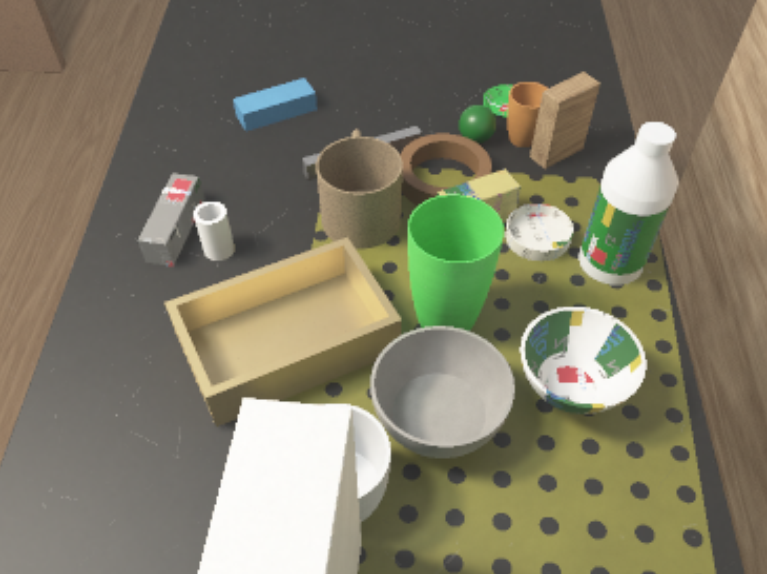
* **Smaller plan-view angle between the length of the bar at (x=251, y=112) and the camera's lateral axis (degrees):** 27
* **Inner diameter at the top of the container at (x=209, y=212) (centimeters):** 2.4
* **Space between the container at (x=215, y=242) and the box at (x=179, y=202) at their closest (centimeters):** 2.3
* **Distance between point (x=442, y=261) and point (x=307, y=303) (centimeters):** 17.0
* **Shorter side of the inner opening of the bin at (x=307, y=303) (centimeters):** 9.7
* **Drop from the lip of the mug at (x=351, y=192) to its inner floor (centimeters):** 6.8
